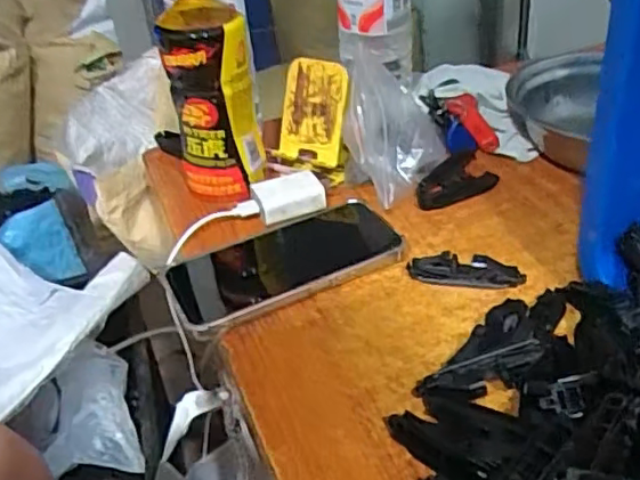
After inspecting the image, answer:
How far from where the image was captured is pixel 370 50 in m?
0.623

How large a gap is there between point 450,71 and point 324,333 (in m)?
0.383

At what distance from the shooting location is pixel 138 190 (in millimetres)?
738

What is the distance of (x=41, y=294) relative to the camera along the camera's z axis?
902mm

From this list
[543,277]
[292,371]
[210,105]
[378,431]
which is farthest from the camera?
[210,105]

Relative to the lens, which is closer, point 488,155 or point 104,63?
point 488,155

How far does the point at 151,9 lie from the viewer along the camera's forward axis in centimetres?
124.3

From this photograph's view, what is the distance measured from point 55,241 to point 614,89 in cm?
85.3

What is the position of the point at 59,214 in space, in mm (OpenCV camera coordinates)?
(-370, -37, 1014)

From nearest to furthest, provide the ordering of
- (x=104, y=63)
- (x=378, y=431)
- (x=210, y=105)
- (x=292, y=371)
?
1. (x=378, y=431)
2. (x=292, y=371)
3. (x=210, y=105)
4. (x=104, y=63)

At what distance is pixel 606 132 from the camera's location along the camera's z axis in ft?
1.255

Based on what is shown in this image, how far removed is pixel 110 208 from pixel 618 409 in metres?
0.546

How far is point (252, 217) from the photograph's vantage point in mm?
556

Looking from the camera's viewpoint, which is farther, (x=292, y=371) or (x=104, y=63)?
(x=104, y=63)

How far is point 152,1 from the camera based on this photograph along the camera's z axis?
121.8cm

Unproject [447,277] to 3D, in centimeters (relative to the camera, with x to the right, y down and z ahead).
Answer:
(9.0, 2.6, 46.9)

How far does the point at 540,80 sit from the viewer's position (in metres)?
0.650

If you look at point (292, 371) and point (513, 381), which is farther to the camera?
point (292, 371)

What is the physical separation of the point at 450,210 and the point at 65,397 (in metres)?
0.505

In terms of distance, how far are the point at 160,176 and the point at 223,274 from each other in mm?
115

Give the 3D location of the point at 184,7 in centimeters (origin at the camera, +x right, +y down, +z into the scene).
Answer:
(-10.6, -18.4, 54.3)

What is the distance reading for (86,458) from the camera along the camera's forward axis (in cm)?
77.9

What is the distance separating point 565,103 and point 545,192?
0.479 feet
